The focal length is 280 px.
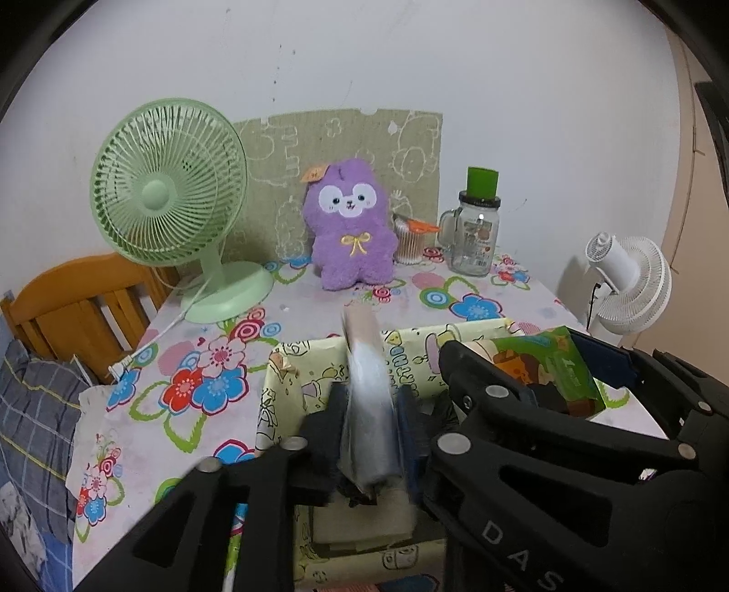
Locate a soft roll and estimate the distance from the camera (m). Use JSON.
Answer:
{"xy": [367, 392], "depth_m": 0.108}

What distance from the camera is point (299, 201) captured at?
1.568 ft

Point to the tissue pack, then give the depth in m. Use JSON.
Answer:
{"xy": [554, 369], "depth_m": 0.104}

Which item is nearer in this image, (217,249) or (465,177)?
(217,249)

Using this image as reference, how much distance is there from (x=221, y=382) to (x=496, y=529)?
1.049 feet

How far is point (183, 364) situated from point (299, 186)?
1.167 ft

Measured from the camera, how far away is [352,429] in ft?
0.326

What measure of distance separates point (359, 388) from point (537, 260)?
2.377ft

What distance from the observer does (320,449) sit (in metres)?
0.075

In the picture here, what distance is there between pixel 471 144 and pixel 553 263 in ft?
1.383

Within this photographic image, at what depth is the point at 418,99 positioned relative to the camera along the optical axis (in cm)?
38.8

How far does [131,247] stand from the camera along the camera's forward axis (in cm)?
24.9

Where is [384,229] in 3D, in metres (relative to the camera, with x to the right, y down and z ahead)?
(0.027, -0.141, 0.427)

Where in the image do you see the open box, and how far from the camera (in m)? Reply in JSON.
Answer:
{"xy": [278, 392], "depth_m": 0.174}

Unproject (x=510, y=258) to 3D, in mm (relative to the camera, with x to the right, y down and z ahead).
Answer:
(302, -125, 528)

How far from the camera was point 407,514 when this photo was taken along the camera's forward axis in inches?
6.09

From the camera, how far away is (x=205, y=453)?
217mm

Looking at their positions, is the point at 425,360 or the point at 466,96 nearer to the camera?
the point at 425,360

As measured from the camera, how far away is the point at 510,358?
0.356ft

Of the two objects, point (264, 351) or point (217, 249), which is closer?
point (264, 351)
